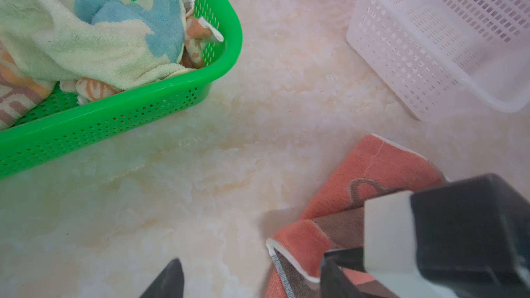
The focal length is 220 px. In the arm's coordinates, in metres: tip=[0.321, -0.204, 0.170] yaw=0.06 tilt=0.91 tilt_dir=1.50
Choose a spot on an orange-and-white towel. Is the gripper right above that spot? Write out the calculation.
Orange-and-white towel: pixel (94, 89)
Going straight down, the gripper lands at: (223, 263)
Offset right in the picture ~ -0.137 m
Offset up in the picture ~ 0.148 m
Picture right, in the arm's axes = (cos(yaw), sin(yaw)) = (cos(0.06), sin(0.06)) = (0.998, 0.060)
Picture up, in the arm's axes = (-sin(yaw), cos(yaw)) = (-0.060, 0.998)
Move = offset right * picture right + offset up * picture up = -0.137 * (0.998, 0.060) + 0.148 * (-0.060, 0.998) = (-0.146, 0.139) m
Goal = tip + move = (0.321, -0.204) + (-0.146, 0.139) = (0.175, -0.065) m
Length of the move = sqrt((-0.146)**2 + 0.139**2) = 0.202 m
Lined up (within 0.02 m)? 0.202 >= 0.02, so no
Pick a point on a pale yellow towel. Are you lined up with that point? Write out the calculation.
Pale yellow towel: pixel (56, 29)
Going straight down, the gripper lands at: (223, 263)
Offset right in the picture ~ -0.149 m
Offset up in the picture ~ 0.164 m
Picture right, in the arm's axes = (cos(yaw), sin(yaw)) = (cos(0.06), sin(0.06)) = (0.998, 0.060)
Picture up, in the arm's axes = (-sin(yaw), cos(yaw)) = (-0.060, 0.998)
Move = offset right * picture right + offset up * picture up = -0.149 * (0.998, 0.060) + 0.164 * (-0.060, 0.998) = (-0.159, 0.155) m
Goal = tip + move = (0.321, -0.204) + (-0.159, 0.155) = (0.162, -0.049) m
Length of the move = sqrt((-0.159)**2 + 0.155**2) = 0.222 m
Lined up (within 0.02 m)? 0.222 >= 0.02, so no
